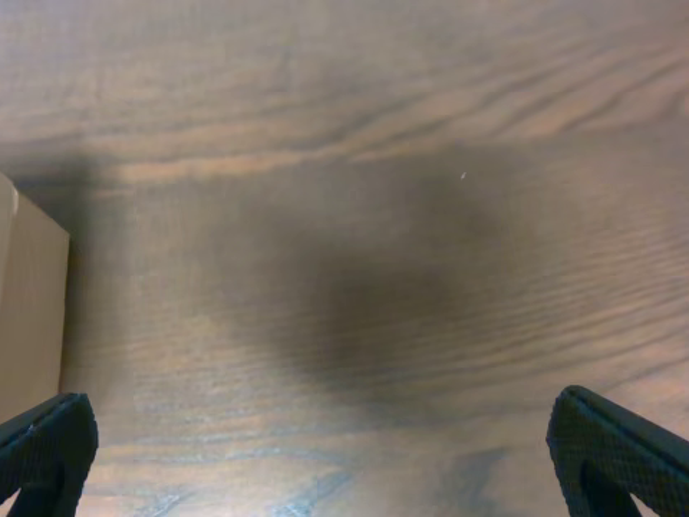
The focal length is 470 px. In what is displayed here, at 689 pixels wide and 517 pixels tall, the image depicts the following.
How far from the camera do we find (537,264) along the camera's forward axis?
0.277 meters

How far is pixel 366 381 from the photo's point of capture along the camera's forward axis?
0.250m

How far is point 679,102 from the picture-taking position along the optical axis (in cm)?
32.5

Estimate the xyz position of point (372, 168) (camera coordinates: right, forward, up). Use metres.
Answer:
(0.017, 0.302, 0.058)

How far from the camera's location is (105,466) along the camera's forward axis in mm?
230

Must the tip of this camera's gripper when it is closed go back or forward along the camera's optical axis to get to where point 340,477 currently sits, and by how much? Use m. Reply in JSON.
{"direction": "forward", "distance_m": 0.136}

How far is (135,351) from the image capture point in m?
0.253

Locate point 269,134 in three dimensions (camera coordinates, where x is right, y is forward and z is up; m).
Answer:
(-0.051, 0.312, 0.084)

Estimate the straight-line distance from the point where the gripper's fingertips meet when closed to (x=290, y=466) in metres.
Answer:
0.156

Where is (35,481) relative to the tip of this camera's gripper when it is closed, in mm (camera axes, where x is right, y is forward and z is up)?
(-47, -18, -4)

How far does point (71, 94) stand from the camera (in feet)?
1.069

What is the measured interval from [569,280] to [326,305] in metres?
0.139

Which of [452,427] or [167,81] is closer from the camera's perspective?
[452,427]

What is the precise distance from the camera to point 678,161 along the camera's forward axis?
0.306 meters

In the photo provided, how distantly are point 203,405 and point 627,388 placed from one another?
0.222 metres

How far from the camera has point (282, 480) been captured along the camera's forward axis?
0.230 m

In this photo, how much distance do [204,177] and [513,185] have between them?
196 millimetres

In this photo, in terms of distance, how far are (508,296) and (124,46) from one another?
0.328 m

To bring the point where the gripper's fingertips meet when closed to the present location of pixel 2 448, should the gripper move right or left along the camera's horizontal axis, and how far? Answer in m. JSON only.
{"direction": "left", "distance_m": 0.045}

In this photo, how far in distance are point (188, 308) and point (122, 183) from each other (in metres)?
0.102

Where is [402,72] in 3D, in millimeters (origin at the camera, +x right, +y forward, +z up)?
(41, 334, 132)

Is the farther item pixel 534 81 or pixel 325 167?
pixel 534 81

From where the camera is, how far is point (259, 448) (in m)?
0.235

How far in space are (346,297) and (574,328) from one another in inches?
4.95

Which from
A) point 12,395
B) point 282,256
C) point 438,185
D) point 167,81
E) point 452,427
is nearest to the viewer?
point 12,395

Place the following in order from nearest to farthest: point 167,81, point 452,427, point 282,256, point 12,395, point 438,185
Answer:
point 12,395
point 452,427
point 282,256
point 438,185
point 167,81

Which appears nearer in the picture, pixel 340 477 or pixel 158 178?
pixel 340 477
